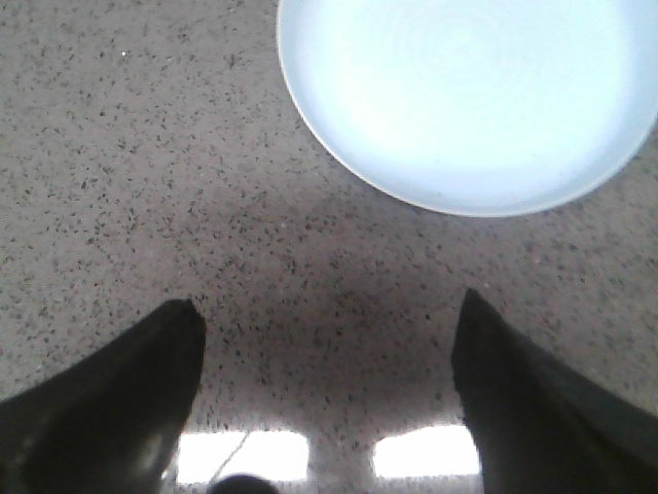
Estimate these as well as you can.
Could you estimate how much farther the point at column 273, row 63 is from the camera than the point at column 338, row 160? 0.038 m.
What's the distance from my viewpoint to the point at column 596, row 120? 0.249 m.
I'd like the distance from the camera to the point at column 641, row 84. 0.251 m.
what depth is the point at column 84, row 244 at 0.242 m.
